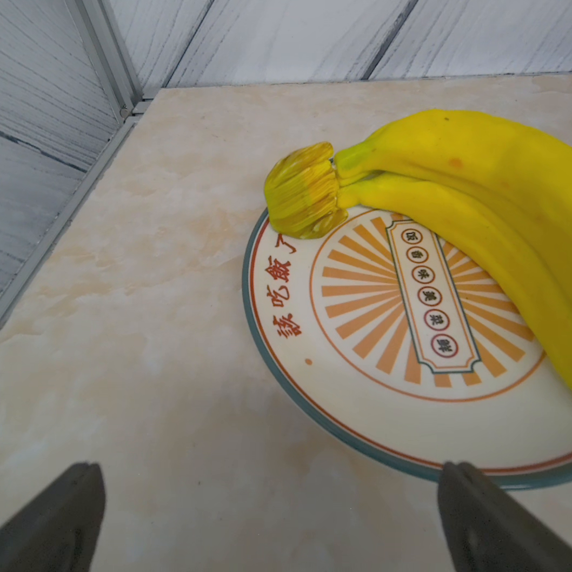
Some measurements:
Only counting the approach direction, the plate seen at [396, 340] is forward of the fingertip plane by eight centimetres.
